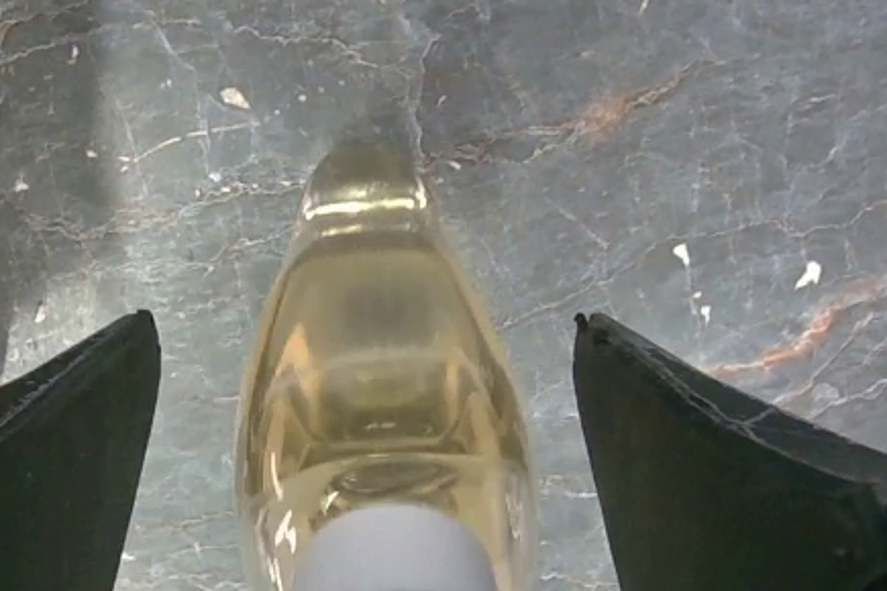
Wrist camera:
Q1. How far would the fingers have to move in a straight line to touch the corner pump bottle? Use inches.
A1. 1.2

